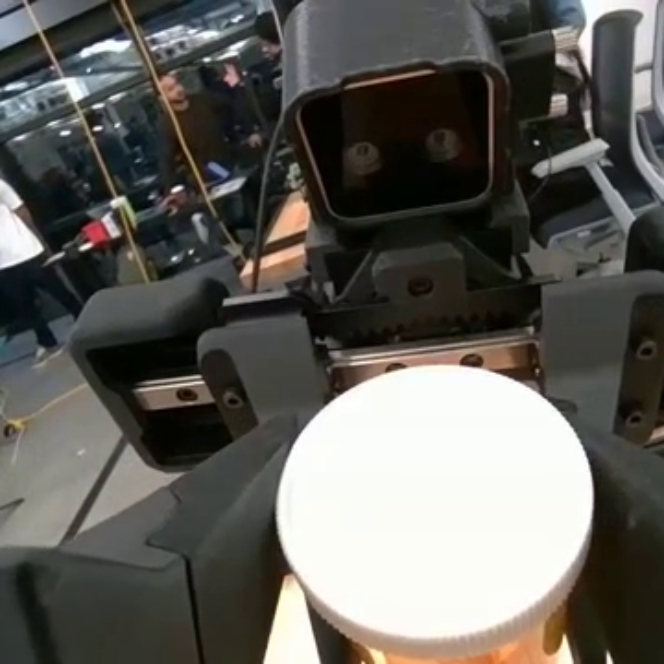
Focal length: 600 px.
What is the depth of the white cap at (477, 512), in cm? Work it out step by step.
True size ≈ 4.3 cm
Endpoints: (277, 512), (591, 512)
Size in pixels = 591 − 277 = 314 px
Distance = focal length × true size / size in pixels = 600 × 4.3 / 314 = 8.2 cm
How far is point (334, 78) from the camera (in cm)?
12.4
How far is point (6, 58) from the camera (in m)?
4.237
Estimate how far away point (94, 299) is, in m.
0.156
